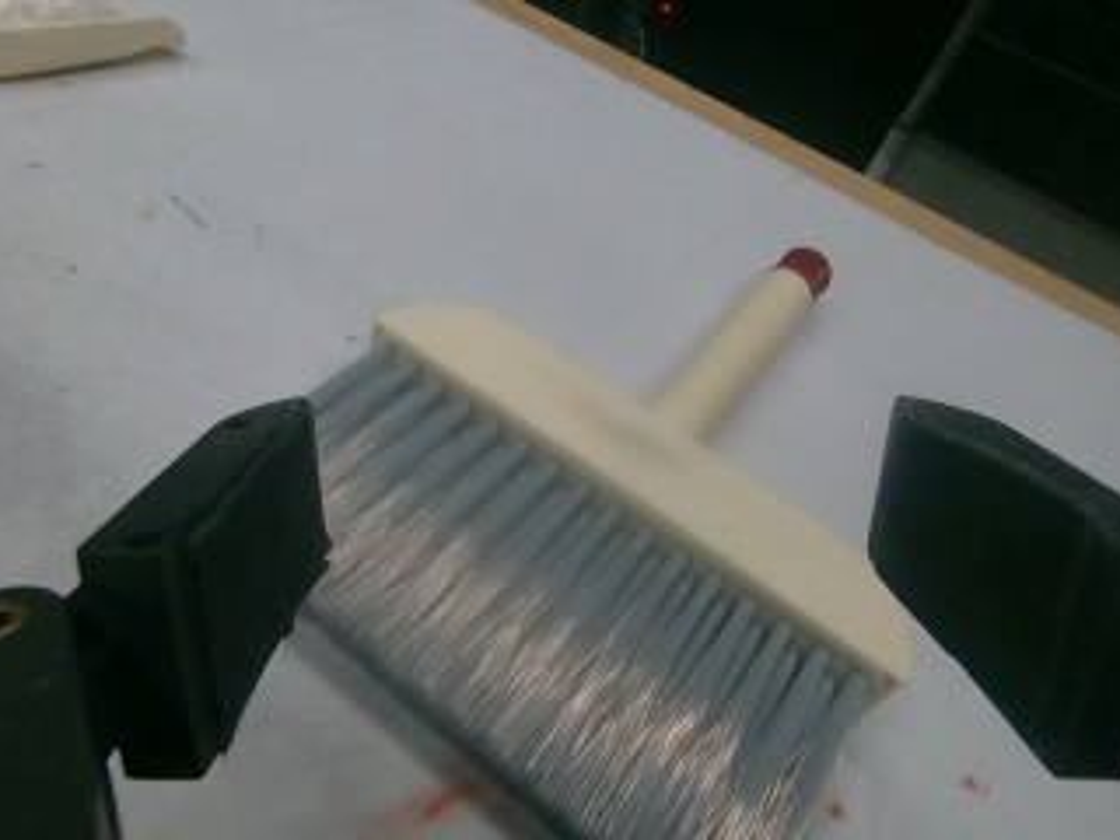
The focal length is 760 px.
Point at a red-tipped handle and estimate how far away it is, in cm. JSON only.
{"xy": [750, 330], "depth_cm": 26.0}
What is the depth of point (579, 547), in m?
0.179
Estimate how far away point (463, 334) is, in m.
0.212
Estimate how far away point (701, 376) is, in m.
0.241
